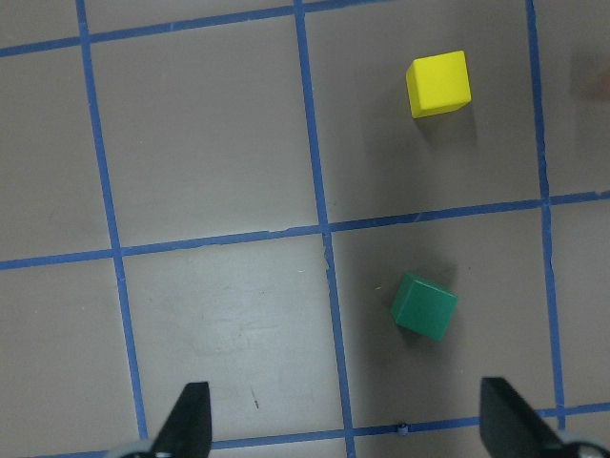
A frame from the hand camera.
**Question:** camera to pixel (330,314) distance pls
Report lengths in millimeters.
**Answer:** Roughly 505 mm

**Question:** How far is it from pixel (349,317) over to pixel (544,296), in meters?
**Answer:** Roughly 0.218 m

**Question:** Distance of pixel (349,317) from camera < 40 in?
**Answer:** Yes

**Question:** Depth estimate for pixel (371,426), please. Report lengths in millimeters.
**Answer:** Roughly 517 mm

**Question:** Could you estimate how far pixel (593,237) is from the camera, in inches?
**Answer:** Roughly 19.1 in

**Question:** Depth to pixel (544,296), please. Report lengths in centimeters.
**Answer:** Roughly 49.4 cm

